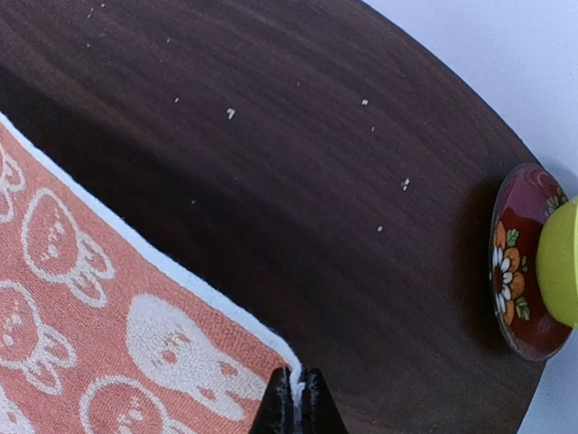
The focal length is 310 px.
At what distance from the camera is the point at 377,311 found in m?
0.163

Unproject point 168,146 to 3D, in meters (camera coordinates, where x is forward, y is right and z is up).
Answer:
(0.153, -0.064, 0.037)

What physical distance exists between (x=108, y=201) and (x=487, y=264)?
0.243m

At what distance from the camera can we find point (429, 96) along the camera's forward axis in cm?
20.5

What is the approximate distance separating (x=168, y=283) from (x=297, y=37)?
172 mm

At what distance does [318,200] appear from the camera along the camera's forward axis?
0.167m

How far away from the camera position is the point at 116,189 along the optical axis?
143mm

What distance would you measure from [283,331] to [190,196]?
8.3 cm

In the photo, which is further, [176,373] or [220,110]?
[220,110]

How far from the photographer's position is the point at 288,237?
0.523 feet

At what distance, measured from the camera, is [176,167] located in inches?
6.00

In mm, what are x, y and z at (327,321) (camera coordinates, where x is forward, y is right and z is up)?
(155, 20, -55)

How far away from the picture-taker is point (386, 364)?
15.8cm

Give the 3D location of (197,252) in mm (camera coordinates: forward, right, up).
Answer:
(147, -45, -17)

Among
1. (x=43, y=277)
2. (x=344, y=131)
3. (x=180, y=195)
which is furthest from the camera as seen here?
(x=344, y=131)

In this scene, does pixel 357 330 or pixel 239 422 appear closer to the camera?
pixel 239 422

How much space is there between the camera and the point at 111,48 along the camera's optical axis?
155 mm

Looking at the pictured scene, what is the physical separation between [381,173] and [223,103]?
0.334 ft

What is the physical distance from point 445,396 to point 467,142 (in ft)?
0.601

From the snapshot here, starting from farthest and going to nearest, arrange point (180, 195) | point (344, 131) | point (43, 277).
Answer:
point (344, 131)
point (180, 195)
point (43, 277)

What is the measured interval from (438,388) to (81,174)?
24.6 cm

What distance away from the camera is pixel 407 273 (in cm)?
17.2

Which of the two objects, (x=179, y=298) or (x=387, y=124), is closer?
(x=179, y=298)
